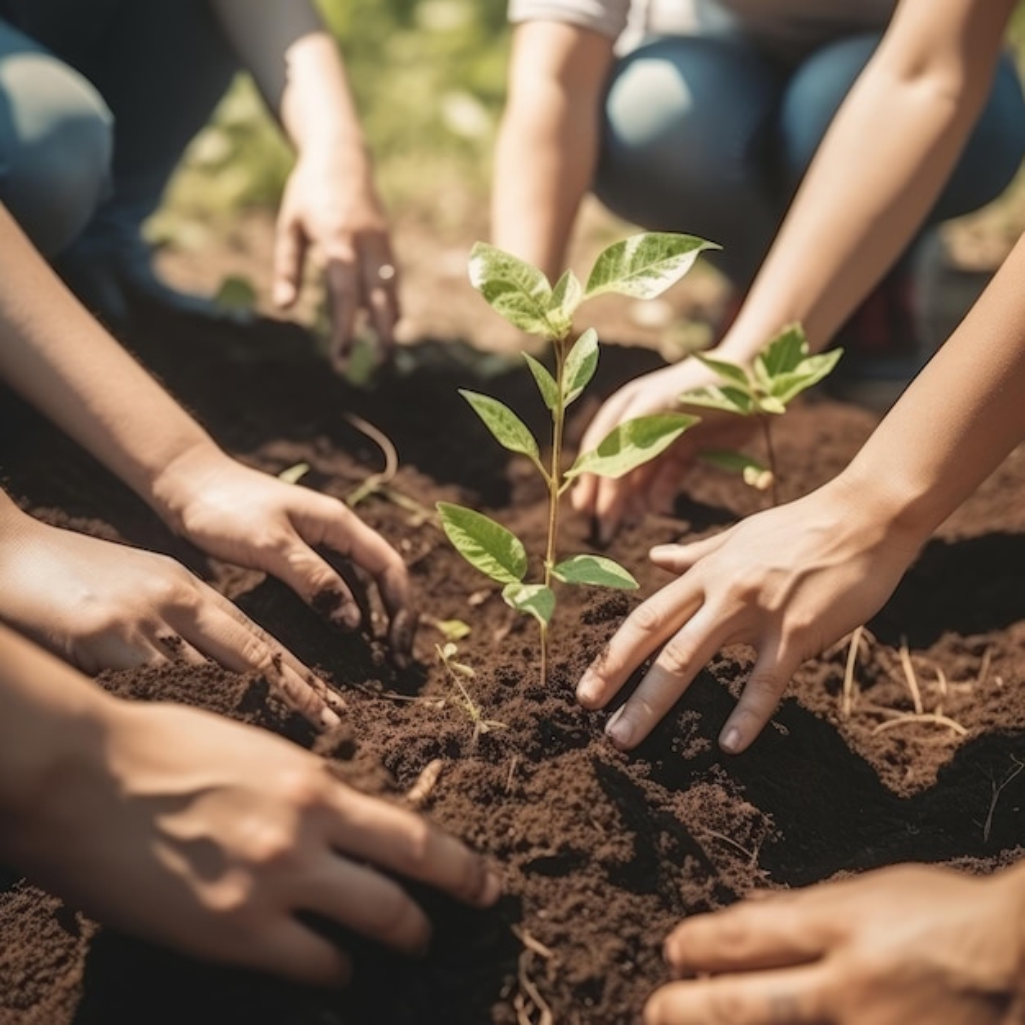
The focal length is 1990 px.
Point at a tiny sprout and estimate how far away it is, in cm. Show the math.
Position in the image: (559, 390)
Opposite edges: (542, 681), (605, 249)
Apparent span = √((605 - 542)² + (681 - 249)²) = 437 px
True span ≈ 23.0 cm
Distance = focal length × true span / apparent span = 1990 × 23.0 / 437 = 104.7 cm
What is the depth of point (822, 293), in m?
1.334
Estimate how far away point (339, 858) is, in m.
0.921
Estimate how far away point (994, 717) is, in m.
1.181
